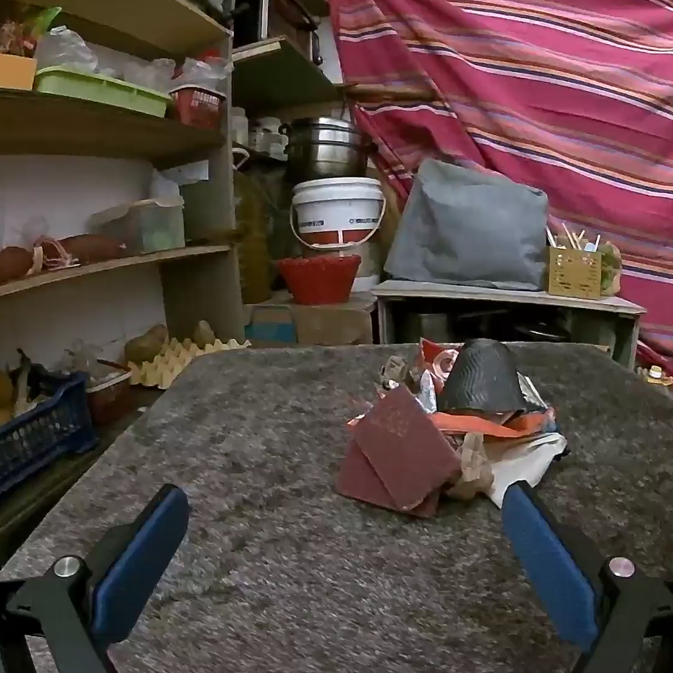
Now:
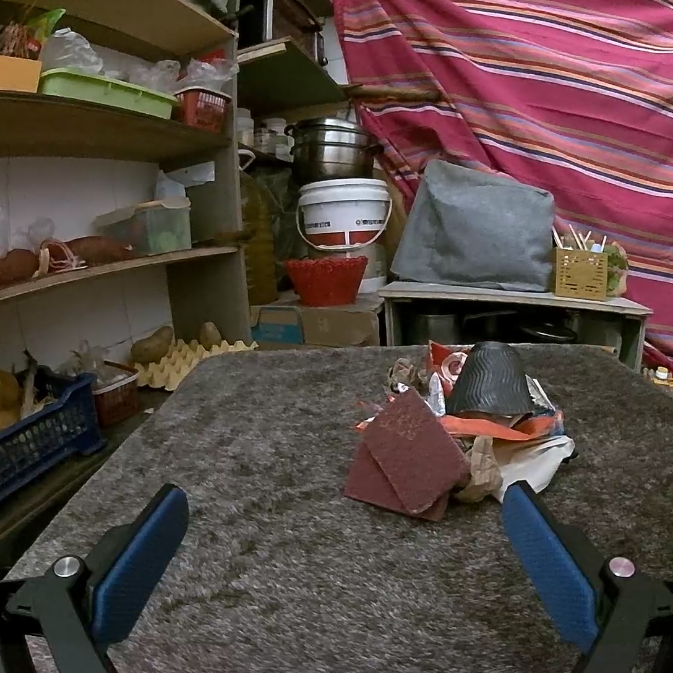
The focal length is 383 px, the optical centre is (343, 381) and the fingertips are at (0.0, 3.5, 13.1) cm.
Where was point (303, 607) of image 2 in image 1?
[293, 603]
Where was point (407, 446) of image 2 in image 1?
[398, 443]
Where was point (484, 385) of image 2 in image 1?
[476, 383]
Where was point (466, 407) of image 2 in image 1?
[457, 404]
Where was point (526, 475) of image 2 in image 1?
[520, 473]
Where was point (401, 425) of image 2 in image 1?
[391, 422]
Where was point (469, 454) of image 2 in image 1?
[460, 451]
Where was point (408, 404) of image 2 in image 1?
[399, 401]
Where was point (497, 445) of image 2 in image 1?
[488, 441]
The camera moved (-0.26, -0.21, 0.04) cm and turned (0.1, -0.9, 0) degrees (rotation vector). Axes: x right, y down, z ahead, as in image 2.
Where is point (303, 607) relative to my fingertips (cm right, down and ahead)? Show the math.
In image 1: (293, 603)
Lens distortion: too large to triangulate
Depth by eye ≈ 20.0 cm
Right of the camera ≈ -2.4 cm
Down from the camera ≈ 13.6 cm
From the fingertips = (right, down, depth) - fingertips = (-2.4, 13.6, 20.0) - (0.0, 3.5, 13.1) = (-2.4, 10.1, 6.9) cm
Would the fingertips close on that exact spot? no
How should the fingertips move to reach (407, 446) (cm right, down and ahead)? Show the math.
In image 1: (398, 443)
Lens distortion: small
With the camera's turn undone = (398, 443) rotated by (-0.1, 0.9, 0) degrees = (404, 444)
Shift in x = 404 - 407 = -3 px, too small to triangulate
Depth by eye ≈ 27.3 cm
Right of the camera ≈ 4.7 cm
Down from the camera ≈ 4.7 cm
From the fingertips = (right, down, depth) - fingertips = (4.7, 4.7, 27.3) - (0.0, 3.5, 13.1) = (4.7, 1.2, 14.2) cm
Would the fingertips close on that exact spot? no
